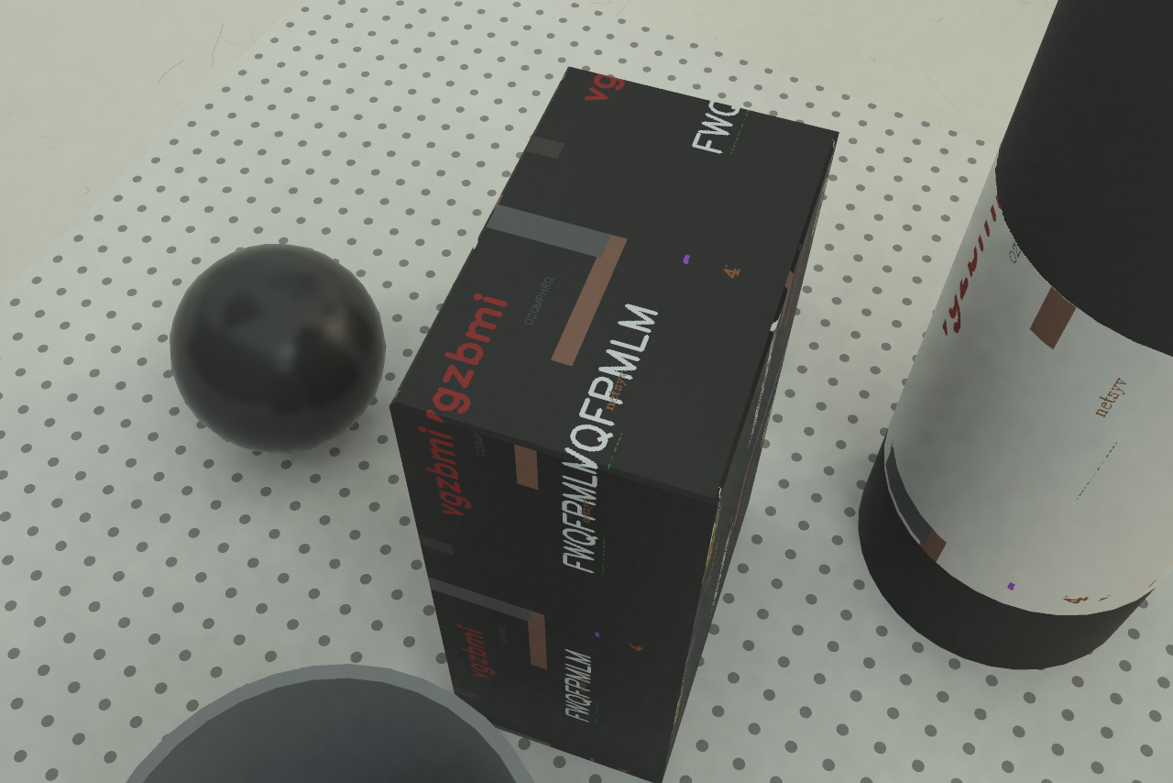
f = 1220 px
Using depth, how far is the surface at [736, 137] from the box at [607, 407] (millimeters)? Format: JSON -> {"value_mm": 74}
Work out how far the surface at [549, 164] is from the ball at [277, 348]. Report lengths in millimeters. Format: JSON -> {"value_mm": 136}
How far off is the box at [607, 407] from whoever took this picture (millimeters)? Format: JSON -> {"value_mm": 219}
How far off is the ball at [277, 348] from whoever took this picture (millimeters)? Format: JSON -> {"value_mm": 355}
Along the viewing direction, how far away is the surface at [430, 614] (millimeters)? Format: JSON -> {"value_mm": 373}
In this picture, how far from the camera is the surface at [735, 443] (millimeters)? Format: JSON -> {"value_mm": 216}
